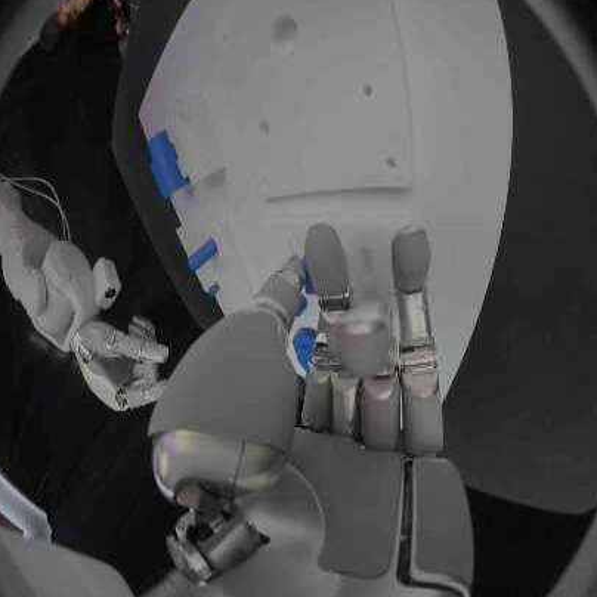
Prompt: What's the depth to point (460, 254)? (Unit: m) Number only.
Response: 0.104

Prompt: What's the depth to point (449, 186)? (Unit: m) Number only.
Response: 0.089

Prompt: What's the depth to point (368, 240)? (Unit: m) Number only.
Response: 0.134

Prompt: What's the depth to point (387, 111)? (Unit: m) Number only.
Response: 0.087

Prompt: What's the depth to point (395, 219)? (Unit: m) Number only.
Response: 0.118

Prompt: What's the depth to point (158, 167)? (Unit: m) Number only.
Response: 0.181

